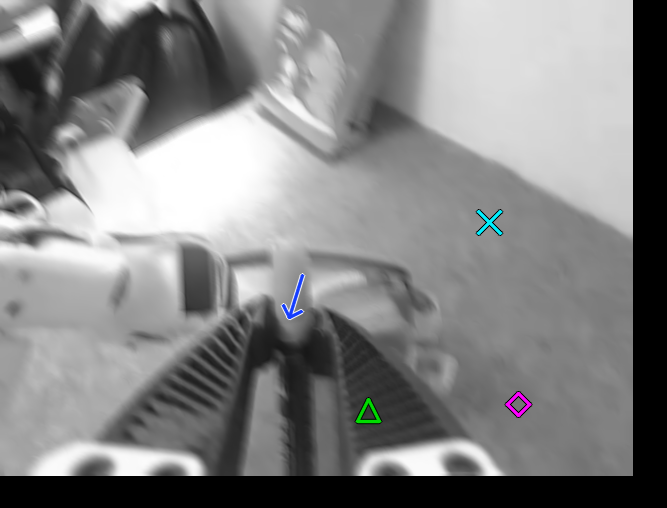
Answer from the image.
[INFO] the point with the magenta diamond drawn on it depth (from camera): 36.9 centimetres.
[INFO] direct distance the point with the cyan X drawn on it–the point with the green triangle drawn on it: 45.2 centimetres.
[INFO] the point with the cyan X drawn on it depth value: 50.1 centimetres.
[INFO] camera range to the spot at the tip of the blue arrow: 12.5 centimetres.
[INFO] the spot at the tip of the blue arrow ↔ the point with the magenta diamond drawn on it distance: 31.8 centimetres.
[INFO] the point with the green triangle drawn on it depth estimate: 8.9 centimetres.
